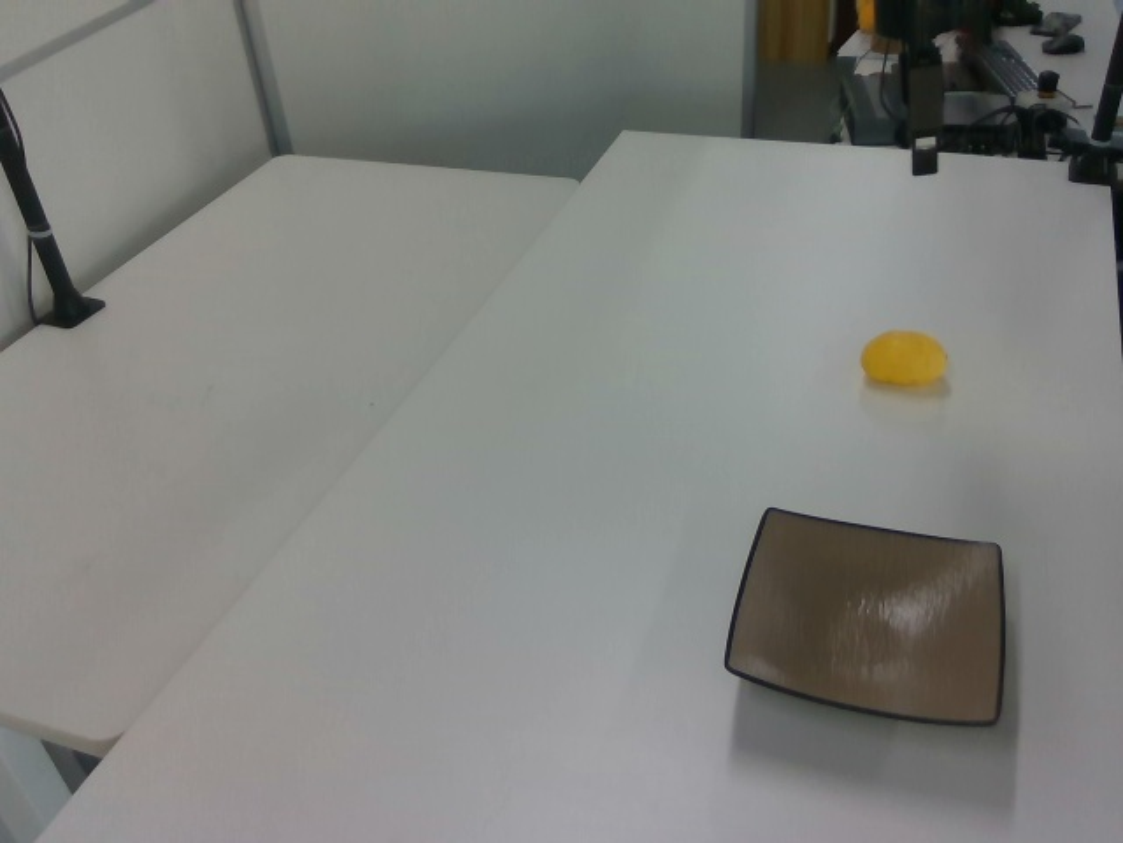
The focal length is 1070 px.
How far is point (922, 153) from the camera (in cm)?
93.4
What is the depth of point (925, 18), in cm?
89.2
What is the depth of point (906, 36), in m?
0.904
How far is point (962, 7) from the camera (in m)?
0.902
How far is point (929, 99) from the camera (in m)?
0.893
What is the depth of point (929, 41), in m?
0.901
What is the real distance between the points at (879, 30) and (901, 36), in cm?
2.3
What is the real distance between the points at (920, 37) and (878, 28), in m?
0.041
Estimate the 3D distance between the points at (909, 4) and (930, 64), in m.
0.055
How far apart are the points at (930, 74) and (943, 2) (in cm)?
6.1
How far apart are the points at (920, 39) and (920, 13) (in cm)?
2.1
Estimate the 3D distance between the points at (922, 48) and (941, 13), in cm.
3.0
